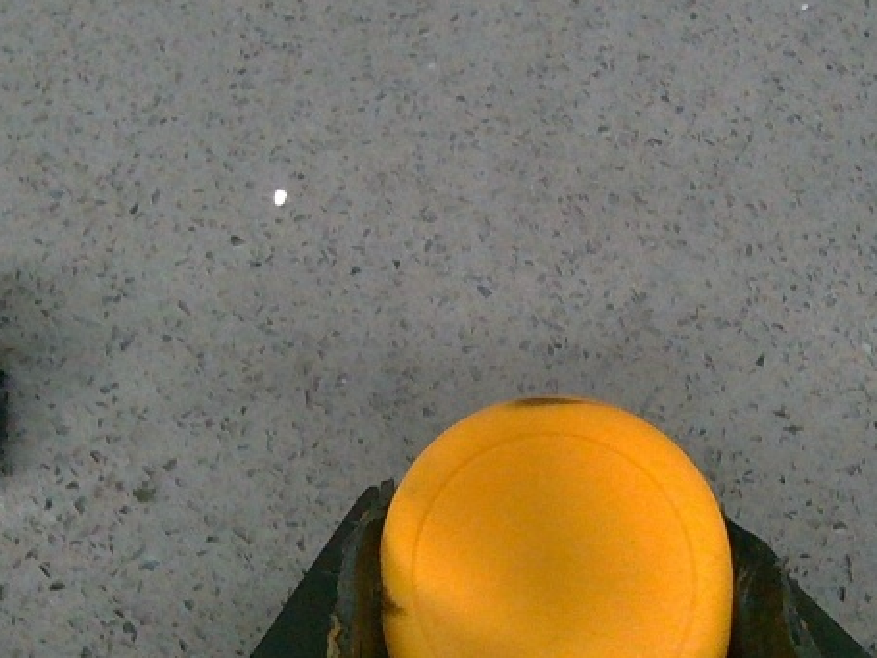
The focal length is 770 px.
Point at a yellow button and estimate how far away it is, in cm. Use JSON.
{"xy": [558, 562], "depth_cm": 7.8}
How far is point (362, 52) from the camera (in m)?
0.227
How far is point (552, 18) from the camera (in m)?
0.242
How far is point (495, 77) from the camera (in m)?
0.227
